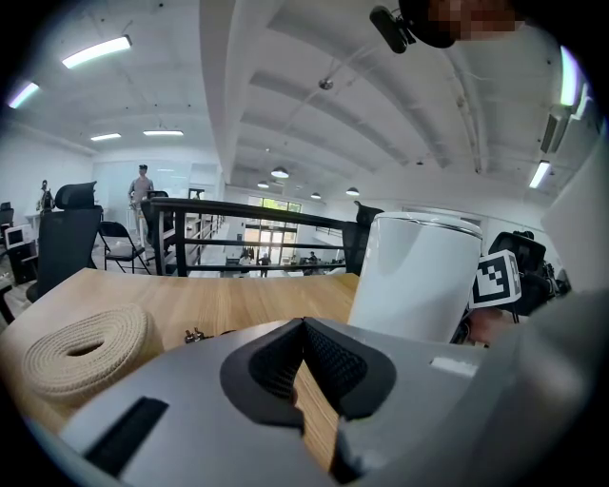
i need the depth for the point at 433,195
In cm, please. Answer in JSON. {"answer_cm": 360.7}
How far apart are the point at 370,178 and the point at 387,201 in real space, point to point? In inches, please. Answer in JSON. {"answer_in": 47.3}
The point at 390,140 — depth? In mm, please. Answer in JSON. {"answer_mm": 3213}
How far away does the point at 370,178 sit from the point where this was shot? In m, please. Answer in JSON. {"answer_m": 5.247}
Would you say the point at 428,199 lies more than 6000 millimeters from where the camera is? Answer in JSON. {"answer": false}
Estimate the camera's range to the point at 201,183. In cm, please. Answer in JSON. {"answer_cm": 412.8}
